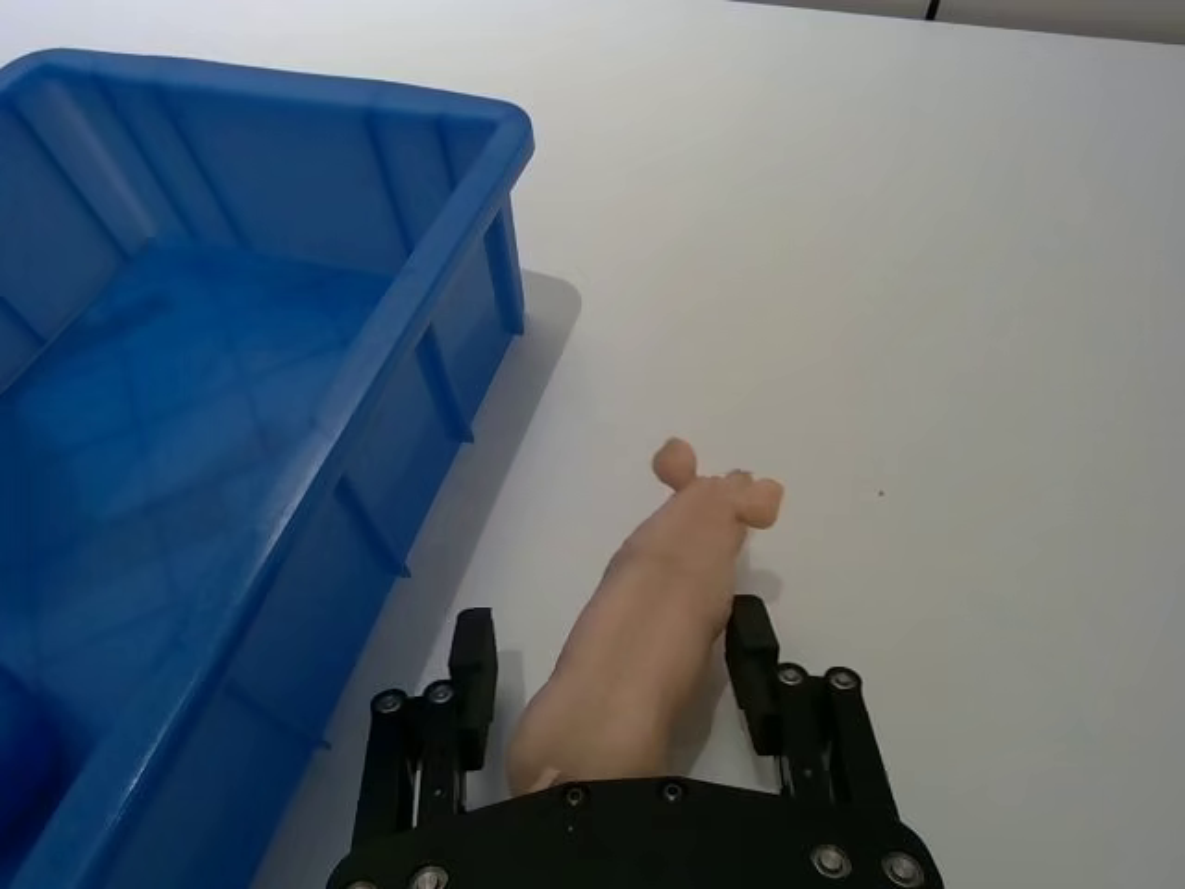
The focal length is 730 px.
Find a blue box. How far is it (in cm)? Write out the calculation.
Position in the image: (280, 87)
Opposite edges: (266, 71), (266, 847)
Apparent span = 847 − 71 = 776 px
Actual span ≈ 22.0 cm
Distance = focal length × actual span ÷ apparent span = 730 × 22.0 ÷ 776 = 20.7 cm
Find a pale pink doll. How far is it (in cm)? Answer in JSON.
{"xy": [658, 601], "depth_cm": 15.1}
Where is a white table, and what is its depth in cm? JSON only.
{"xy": [963, 278], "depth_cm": 27.1}
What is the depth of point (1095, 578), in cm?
20.0
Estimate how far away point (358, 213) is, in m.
0.25
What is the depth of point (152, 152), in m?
0.26
